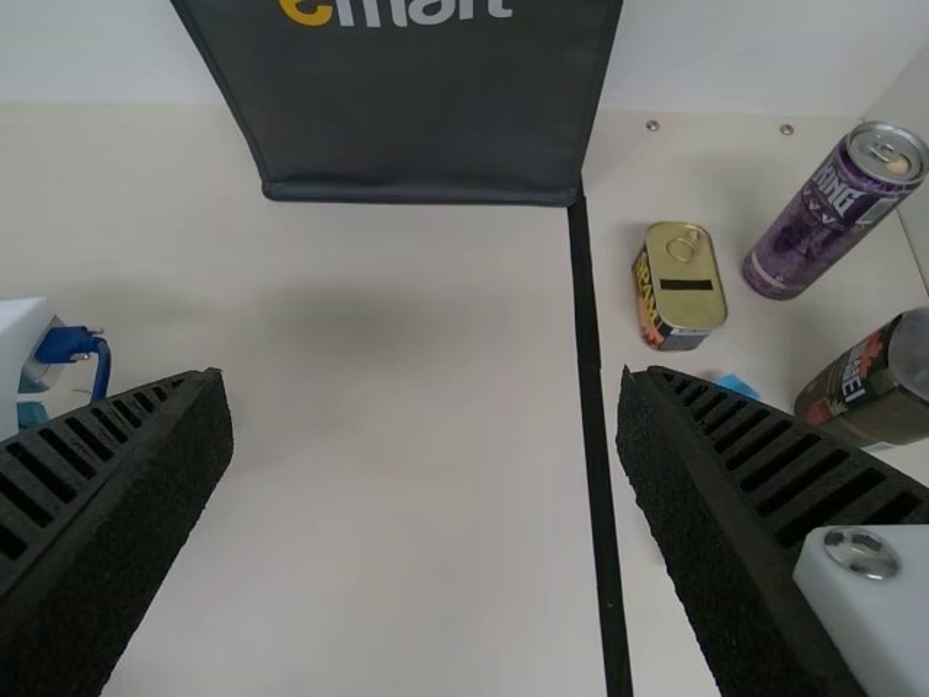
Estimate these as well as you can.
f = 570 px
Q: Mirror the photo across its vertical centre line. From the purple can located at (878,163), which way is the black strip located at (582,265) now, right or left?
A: Right
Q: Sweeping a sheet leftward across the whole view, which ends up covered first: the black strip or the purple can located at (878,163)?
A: The purple can
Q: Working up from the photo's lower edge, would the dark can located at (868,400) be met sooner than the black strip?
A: Yes
